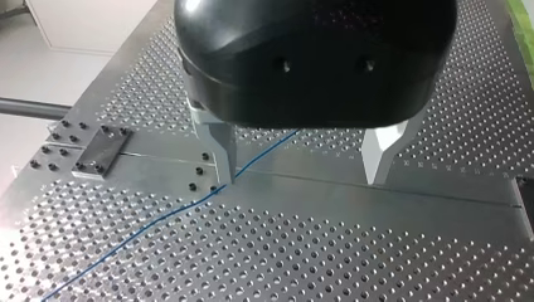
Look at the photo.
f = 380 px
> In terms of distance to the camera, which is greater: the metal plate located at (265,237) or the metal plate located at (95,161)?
metal plate located at (95,161)
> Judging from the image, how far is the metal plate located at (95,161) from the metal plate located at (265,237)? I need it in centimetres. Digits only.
27.8
